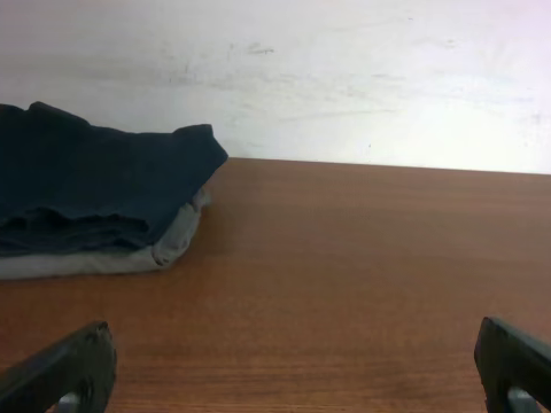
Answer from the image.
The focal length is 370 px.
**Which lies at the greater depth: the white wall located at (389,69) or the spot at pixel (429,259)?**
the white wall located at (389,69)

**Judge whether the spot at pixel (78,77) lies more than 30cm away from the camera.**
yes

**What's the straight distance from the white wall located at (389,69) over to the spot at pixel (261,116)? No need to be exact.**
That's roughly 21cm.

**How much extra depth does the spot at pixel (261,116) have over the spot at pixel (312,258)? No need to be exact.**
Roughly 20cm farther from the camera.

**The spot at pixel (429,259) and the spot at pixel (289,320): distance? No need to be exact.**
Straight line: 18cm.

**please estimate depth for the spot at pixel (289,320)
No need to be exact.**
Maybe 32cm.

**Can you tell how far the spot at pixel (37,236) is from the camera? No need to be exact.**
It's roughly 32cm from the lens.

